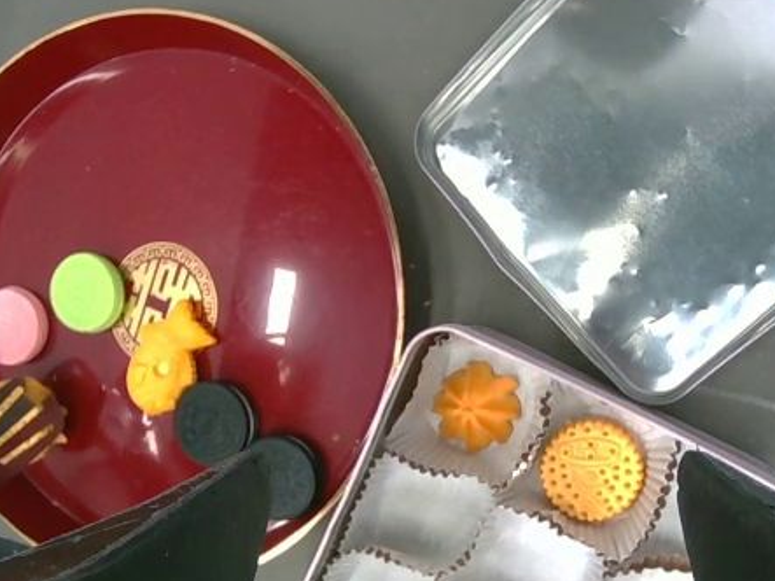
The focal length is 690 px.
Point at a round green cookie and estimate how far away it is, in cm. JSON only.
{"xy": [88, 284], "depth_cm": 37.9}
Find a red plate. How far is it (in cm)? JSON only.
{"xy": [158, 140], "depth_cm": 37.6}
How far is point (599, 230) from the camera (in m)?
0.327
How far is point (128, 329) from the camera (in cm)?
38.5
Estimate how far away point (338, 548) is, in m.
0.330
